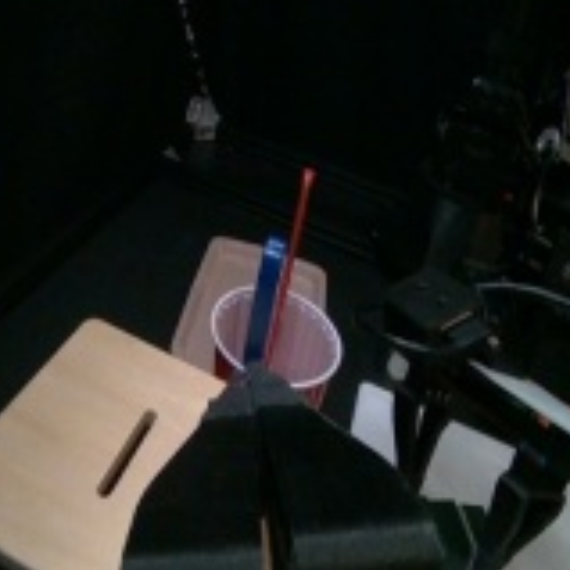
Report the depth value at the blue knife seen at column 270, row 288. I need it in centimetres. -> 34.4
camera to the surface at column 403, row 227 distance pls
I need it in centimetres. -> 76.4
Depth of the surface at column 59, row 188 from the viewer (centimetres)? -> 59.8
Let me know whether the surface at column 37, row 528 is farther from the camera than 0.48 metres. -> nope
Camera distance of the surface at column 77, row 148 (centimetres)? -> 61.6
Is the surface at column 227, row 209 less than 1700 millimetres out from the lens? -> yep
